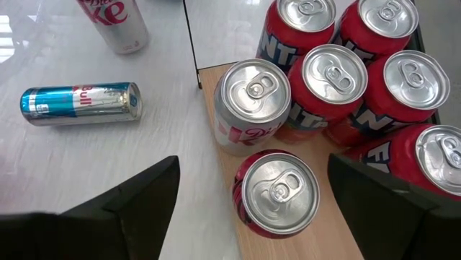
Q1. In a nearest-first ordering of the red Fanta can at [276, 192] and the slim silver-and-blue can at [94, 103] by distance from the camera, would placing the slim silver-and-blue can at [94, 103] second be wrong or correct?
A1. correct

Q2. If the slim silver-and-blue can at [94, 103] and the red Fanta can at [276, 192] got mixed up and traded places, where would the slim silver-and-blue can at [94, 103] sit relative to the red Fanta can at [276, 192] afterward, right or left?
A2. right

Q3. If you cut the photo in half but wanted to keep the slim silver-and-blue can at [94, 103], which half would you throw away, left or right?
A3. right

